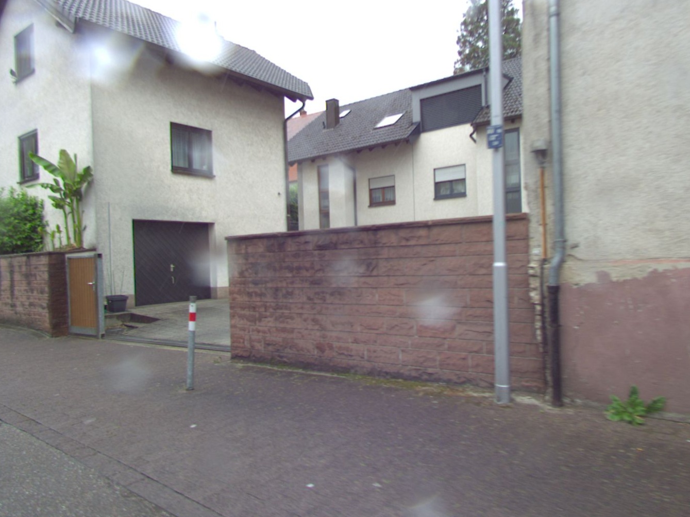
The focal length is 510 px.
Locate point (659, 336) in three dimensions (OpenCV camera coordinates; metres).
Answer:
(2.45, 0.59, 4.01)

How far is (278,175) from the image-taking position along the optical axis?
16.5m

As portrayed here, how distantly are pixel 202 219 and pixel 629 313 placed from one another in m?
11.8

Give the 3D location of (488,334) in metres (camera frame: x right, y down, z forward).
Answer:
(1.40, 0.73, 5.01)

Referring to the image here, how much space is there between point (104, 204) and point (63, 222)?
1.66 metres

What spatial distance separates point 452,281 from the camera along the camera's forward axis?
17.3 feet

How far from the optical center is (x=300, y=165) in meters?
24.9

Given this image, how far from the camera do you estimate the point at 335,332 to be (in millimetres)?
6097

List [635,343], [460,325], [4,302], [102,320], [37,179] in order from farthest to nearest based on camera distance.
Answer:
1. [37,179]
2. [4,302]
3. [102,320]
4. [460,325]
5. [635,343]

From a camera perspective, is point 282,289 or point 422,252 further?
point 282,289

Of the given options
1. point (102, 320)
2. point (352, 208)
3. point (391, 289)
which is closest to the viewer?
point (391, 289)

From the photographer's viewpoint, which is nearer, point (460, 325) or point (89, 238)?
point (460, 325)

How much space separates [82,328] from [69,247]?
2786mm

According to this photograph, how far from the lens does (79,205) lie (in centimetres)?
1217

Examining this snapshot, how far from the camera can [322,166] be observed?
2458 centimetres

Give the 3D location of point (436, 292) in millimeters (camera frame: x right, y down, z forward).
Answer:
(949, 341, 5323)

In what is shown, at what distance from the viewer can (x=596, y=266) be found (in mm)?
4314

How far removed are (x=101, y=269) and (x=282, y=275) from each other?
5.20m

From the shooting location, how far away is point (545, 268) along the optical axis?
458cm

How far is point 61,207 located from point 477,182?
14743 mm

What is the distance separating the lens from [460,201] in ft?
68.7

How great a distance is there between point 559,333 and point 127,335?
8.69 meters

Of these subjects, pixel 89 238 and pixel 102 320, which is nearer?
pixel 102 320
